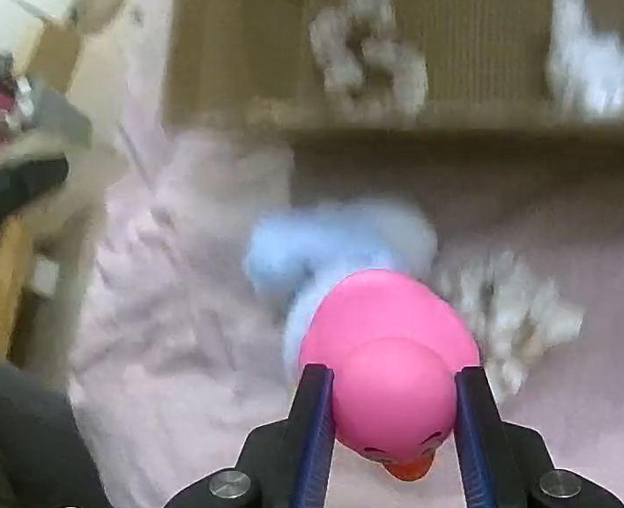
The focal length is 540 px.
distance from camera to point (434, 100): 27 cm
distance from camera to point (260, 95): 30 cm
distance from camera to point (570, 414): 18 cm
distance from camera to point (438, 118): 17 cm
